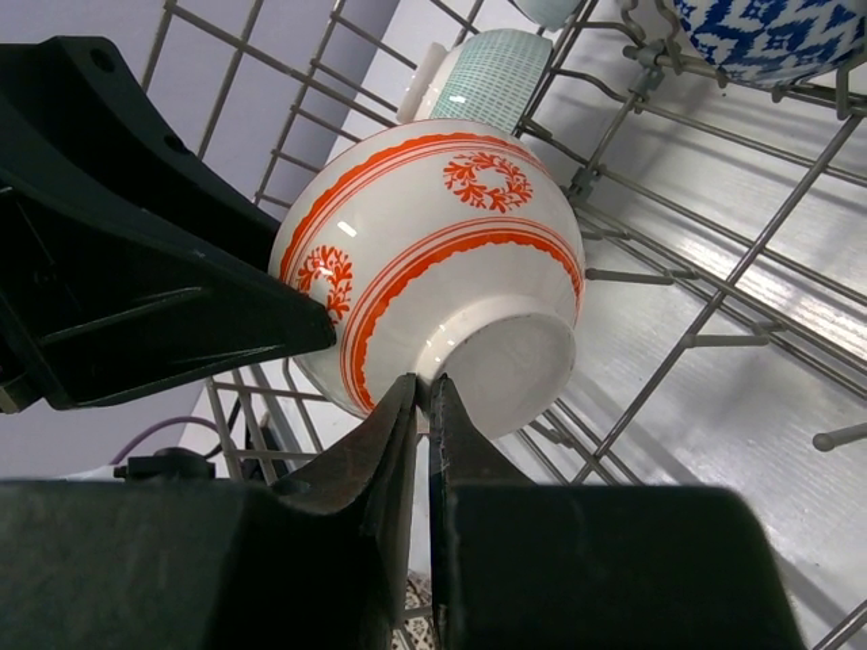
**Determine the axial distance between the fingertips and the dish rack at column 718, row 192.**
Roughly 6.2 inches ahead of the tips.

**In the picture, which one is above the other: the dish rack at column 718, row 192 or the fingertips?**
In the picture, the dish rack at column 718, row 192 is above the fingertips.

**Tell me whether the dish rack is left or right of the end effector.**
Right for the dish rack.

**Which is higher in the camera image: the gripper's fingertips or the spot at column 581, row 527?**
The gripper's fingertips are higher in the camera image.

